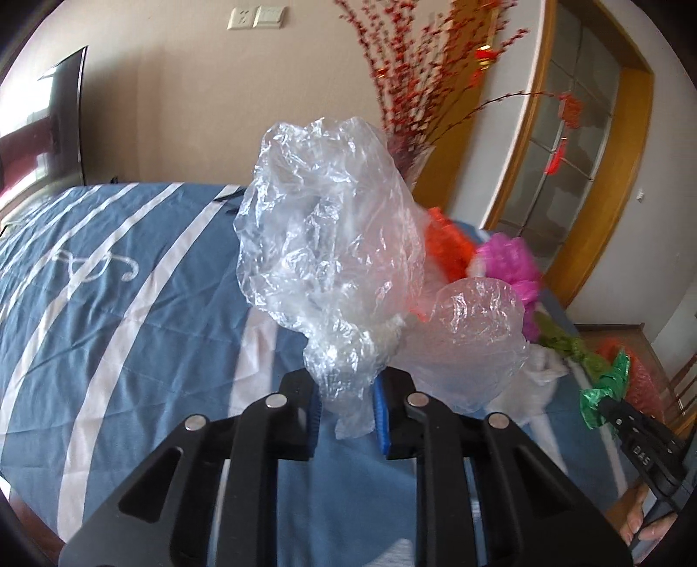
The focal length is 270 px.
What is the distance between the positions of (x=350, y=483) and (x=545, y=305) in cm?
40.8

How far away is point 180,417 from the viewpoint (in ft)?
0.478

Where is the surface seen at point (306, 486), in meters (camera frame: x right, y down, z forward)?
(-0.026, 0.127, 0.133)

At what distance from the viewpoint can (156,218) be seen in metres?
0.336

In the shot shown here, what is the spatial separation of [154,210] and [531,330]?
0.575 meters

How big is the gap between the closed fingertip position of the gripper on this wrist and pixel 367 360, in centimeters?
3.0

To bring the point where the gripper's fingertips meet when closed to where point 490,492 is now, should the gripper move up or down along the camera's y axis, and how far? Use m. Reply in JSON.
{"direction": "down", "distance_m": 0.021}

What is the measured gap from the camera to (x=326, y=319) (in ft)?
0.369

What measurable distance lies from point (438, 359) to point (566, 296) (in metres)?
1.865

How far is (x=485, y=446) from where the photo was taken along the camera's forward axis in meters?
0.061

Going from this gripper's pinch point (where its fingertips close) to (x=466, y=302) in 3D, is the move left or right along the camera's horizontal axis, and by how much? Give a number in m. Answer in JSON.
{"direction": "right", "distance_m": 0.058}

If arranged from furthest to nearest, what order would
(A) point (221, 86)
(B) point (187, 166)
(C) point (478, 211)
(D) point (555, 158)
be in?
1. (C) point (478, 211)
2. (B) point (187, 166)
3. (A) point (221, 86)
4. (D) point (555, 158)

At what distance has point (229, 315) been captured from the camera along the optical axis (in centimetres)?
23.0

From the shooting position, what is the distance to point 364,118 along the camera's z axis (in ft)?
2.366

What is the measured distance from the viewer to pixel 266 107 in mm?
673

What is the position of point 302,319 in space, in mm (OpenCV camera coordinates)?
(-20, 15, 118)

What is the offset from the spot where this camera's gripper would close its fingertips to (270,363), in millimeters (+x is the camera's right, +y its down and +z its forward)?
(-61, 27, 71)

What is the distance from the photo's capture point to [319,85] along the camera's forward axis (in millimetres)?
642

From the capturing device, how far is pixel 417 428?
0.236 feet

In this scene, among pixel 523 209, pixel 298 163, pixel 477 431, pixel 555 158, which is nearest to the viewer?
pixel 477 431

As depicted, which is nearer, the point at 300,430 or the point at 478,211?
the point at 300,430

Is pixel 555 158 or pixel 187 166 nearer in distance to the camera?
pixel 555 158

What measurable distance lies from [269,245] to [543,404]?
0.972 feet

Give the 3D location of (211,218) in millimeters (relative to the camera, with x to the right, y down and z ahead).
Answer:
(-205, -100, 359)

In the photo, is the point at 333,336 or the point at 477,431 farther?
the point at 333,336

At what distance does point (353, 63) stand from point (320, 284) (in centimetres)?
81.8

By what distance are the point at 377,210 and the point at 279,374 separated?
0.146 meters
